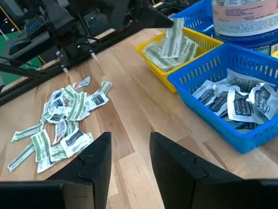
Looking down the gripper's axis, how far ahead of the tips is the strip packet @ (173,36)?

Only counting the approach direction, the strip packet @ (173,36) is forward of the fingertip plane by 30.5 cm.

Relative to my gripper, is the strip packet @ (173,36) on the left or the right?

The side of the gripper that the strip packet @ (173,36) is on is the right.

